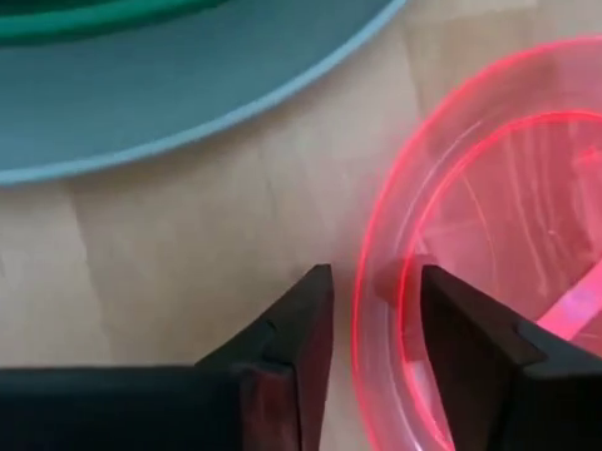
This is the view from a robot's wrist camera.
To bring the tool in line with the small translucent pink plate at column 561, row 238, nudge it right.
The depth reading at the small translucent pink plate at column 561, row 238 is 5 inches.
